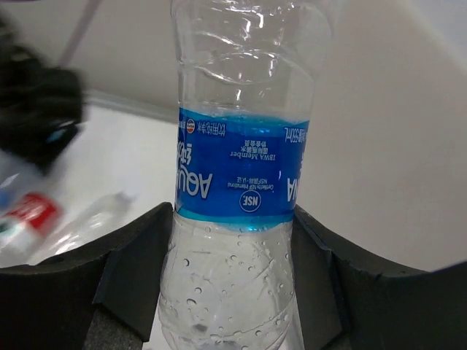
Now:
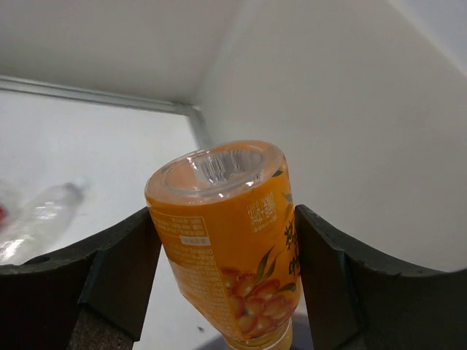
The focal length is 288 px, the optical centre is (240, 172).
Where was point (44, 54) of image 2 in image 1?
[108, 68]
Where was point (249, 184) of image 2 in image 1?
moved
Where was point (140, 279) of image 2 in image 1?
on the gripper
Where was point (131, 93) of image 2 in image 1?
[177, 110]
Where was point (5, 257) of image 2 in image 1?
hidden
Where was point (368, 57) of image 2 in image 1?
[426, 107]
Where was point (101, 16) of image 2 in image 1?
[166, 39]
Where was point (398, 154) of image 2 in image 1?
[451, 204]
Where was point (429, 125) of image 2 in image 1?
out of view
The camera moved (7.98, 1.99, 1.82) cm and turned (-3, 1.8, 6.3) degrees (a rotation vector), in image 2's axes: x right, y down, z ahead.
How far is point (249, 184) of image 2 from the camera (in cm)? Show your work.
Match in image 1: it moved, so can't triangulate
Depth ≈ 10.0 cm
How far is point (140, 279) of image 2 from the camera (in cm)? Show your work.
Match in image 1: it moves with the camera, so can't triangulate
Depth ≈ 11.2 cm
